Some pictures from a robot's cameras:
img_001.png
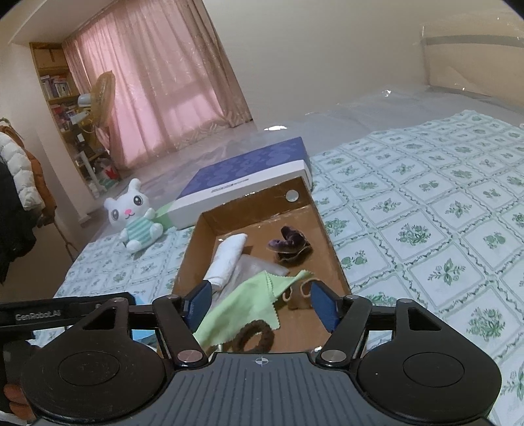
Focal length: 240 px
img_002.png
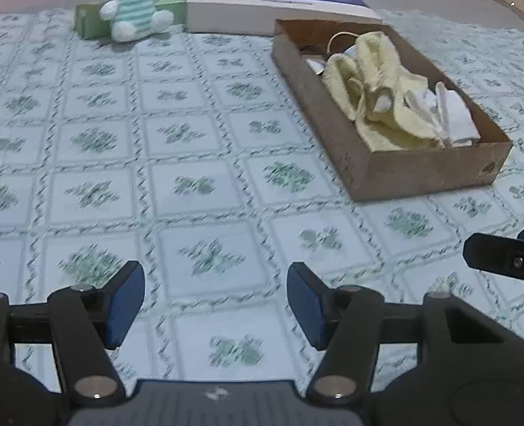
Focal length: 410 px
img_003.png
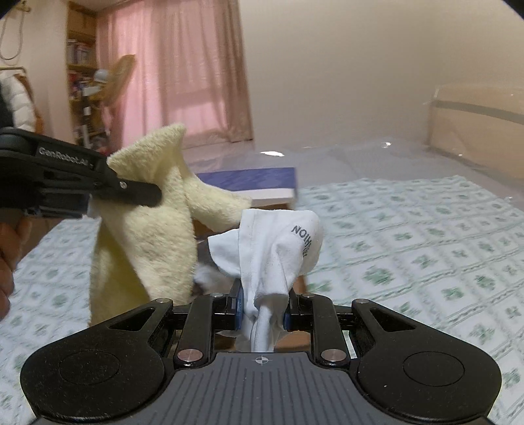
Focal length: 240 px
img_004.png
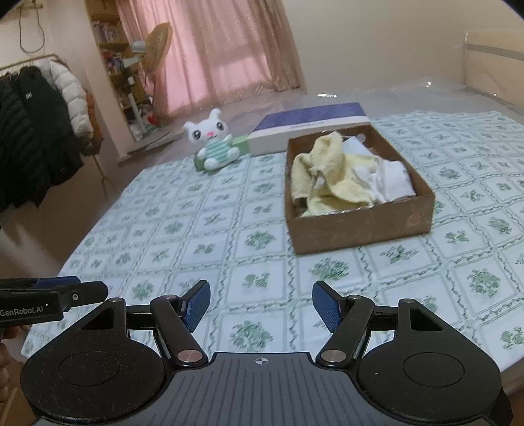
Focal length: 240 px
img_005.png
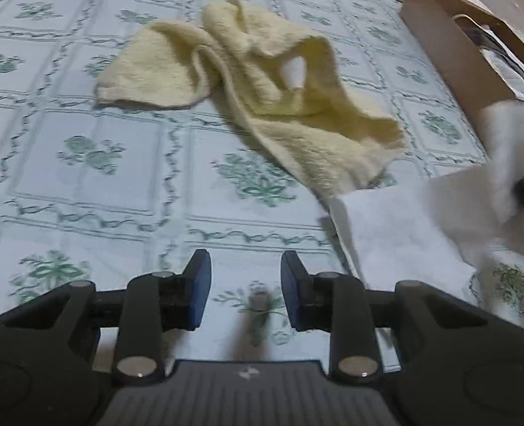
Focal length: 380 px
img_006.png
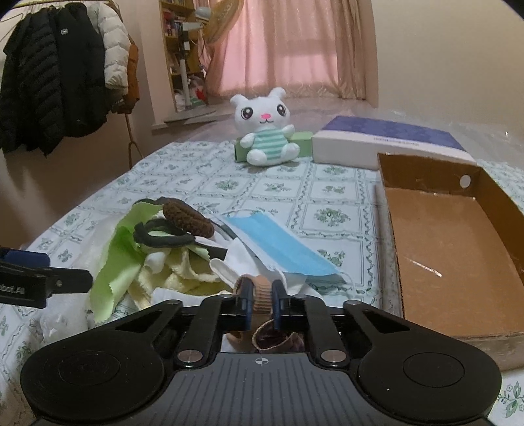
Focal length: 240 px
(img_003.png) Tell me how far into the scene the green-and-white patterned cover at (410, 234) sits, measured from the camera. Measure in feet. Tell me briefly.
1.4ft from the camera.
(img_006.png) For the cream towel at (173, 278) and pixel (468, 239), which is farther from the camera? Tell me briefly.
Pixel (468, 239).
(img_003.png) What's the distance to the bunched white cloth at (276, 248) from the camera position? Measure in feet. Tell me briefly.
About 0.4ft.
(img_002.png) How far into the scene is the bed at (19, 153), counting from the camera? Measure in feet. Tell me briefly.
Approximately 1.3ft.
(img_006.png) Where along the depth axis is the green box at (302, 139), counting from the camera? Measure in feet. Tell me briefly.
1.7ft from the camera.
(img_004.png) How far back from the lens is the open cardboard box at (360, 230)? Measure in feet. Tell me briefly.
Looks like 1.0ft.
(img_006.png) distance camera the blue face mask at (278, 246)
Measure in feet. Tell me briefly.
About 0.9ft from the camera.
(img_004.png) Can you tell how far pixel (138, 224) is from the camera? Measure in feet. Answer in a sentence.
The depth is 1.8ft.
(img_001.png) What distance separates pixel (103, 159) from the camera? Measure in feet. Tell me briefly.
Estimated at 6.2ft.
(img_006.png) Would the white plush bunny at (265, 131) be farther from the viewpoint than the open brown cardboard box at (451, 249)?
Yes.
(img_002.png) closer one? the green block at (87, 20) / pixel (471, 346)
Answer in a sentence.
Pixel (471, 346) is the nearer one.
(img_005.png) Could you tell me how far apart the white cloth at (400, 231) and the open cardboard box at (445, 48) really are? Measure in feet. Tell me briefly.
Estimated: 1.0ft.
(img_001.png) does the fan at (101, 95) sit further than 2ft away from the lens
Yes.
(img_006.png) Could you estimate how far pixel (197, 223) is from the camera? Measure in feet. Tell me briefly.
Depth: 0.7ft.
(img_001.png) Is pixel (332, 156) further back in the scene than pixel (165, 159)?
No.
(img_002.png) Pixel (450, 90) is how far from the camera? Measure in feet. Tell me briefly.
Looks like 1.7ft.
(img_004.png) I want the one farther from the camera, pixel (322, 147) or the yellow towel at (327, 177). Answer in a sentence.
That's pixel (322, 147).
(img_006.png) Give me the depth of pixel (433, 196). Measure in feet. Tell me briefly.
1.1ft.
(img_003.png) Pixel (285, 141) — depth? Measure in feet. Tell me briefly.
Close to 4.5ft.
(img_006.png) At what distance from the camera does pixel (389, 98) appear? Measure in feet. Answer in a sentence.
That's 3.4ft.
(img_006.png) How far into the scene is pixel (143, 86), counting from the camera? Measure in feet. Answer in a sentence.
The depth is 4.4ft.
